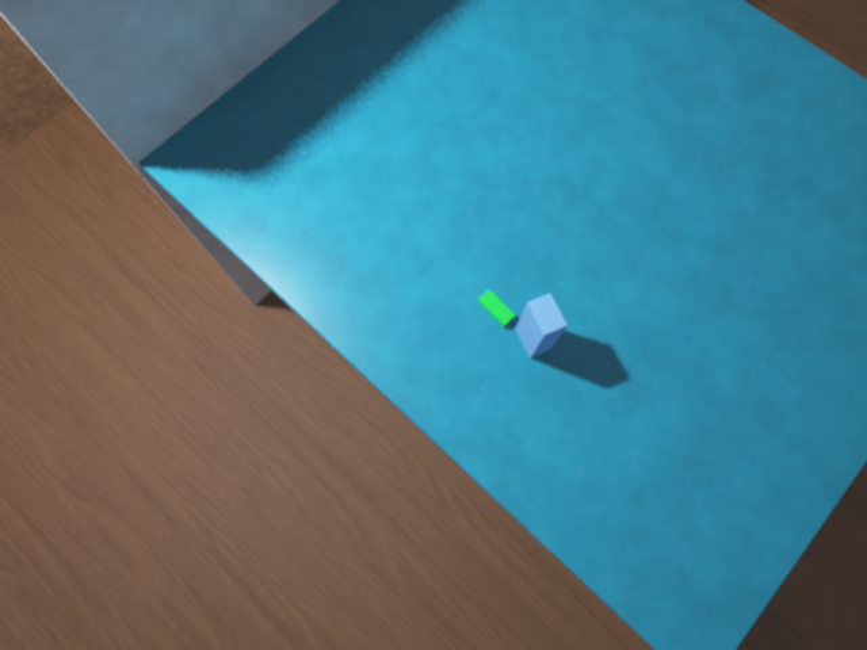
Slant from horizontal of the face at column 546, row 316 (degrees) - 0 deg
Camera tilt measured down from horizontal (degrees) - 73 deg
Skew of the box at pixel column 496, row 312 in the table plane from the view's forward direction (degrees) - 43 deg
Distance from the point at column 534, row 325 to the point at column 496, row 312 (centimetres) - 12 cm
